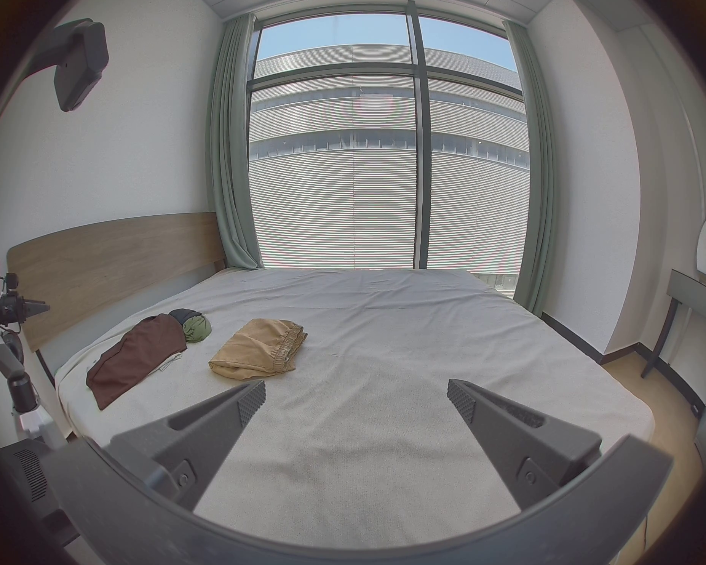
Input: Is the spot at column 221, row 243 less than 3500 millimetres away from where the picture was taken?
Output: Yes
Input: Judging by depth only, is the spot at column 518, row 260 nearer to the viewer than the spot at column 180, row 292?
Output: No
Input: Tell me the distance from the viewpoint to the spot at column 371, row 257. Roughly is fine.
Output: Roughly 1590 millimetres
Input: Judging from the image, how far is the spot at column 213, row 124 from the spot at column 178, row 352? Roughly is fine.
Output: Roughly 1671 millimetres
